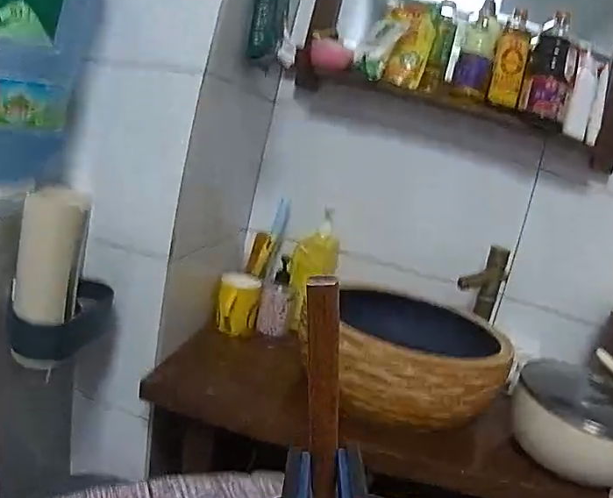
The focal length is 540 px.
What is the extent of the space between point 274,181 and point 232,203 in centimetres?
15.3

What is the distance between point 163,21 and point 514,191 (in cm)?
77.3

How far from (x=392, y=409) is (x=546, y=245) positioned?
0.565 m

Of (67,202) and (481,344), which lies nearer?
(67,202)

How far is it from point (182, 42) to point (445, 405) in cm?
68.6

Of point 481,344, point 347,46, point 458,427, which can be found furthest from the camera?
point 347,46

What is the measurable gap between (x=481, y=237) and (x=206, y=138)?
2.025 ft

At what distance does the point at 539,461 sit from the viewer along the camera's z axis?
756 mm

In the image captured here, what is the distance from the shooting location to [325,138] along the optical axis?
1157 mm

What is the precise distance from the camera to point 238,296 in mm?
1058

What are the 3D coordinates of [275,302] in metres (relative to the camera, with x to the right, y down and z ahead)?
(-0.062, 0.108, 1.077)

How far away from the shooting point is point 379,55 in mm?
1022

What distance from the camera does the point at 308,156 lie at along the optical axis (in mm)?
1168

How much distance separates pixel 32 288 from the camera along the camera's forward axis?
0.640 m

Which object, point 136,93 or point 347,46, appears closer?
point 136,93

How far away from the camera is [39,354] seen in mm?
662

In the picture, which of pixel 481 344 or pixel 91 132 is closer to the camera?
pixel 91 132

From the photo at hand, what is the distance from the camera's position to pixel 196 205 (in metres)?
0.889

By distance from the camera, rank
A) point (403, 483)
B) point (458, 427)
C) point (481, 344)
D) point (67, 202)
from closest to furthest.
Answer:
point (67, 202) → point (403, 483) → point (458, 427) → point (481, 344)

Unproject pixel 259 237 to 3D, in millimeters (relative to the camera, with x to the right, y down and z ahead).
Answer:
(-101, -26, 1153)

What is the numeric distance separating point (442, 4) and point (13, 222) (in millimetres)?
880

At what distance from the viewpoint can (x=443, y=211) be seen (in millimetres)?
1129

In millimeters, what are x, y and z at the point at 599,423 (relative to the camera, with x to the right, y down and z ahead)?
(444, 251, 696)
